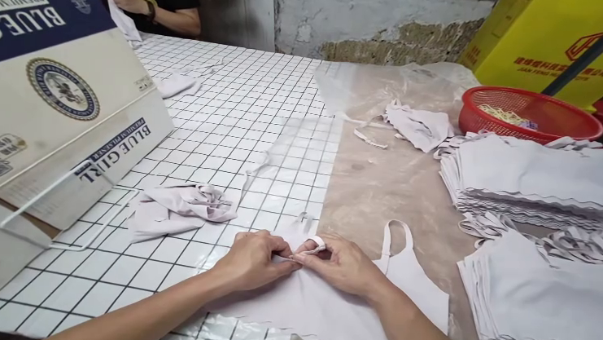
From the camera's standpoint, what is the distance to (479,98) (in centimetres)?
76.0

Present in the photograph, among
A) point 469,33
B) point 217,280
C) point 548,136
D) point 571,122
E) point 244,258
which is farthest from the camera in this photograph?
point 469,33

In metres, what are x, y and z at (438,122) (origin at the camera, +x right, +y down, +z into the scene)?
(0.338, -0.151, 0.661)

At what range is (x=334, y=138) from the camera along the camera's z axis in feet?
2.071

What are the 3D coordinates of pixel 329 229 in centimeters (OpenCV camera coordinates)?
(4.5, 12.8, 40.5)

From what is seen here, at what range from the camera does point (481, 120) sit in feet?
2.143

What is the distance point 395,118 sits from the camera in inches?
27.88

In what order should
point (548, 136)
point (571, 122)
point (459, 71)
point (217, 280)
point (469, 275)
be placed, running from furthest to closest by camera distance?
1. point (459, 71)
2. point (571, 122)
3. point (548, 136)
4. point (469, 275)
5. point (217, 280)

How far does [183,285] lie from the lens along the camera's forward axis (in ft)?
0.833

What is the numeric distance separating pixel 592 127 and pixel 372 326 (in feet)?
2.580

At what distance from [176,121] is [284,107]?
0.907 feet

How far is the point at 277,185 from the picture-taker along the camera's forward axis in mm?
484

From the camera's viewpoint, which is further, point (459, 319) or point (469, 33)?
point (469, 33)

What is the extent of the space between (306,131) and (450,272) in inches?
18.86

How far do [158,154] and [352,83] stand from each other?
25.74 inches

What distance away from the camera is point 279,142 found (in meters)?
0.594

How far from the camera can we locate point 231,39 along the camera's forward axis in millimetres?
1918

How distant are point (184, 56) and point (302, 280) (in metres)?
1.050

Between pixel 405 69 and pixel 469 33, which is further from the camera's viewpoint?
pixel 469 33

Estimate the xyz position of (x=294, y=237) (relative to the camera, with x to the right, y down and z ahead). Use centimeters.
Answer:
(-1.1, 13.7, 38.1)

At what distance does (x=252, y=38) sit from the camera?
1.913 m

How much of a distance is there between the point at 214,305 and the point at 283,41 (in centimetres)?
215.5

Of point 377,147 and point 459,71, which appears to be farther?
point 459,71
